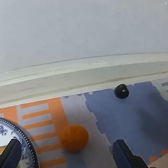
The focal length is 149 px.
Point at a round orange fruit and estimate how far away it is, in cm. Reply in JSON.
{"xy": [74, 137], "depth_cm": 19.7}
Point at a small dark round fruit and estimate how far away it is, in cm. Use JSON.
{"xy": [121, 91], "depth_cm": 28.6}
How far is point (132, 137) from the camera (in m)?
0.23
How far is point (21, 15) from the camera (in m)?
0.21
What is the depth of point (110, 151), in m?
0.21
